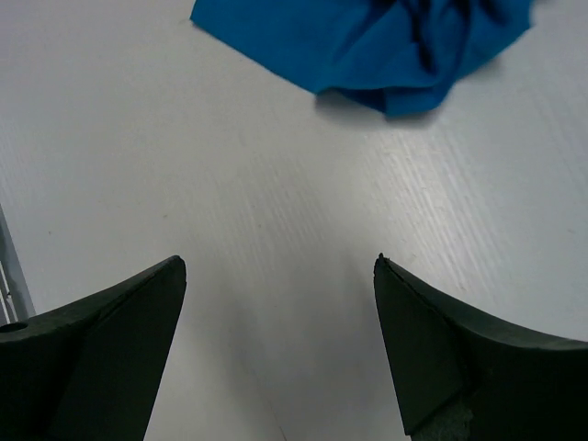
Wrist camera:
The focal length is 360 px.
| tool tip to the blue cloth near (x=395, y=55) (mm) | 142 |
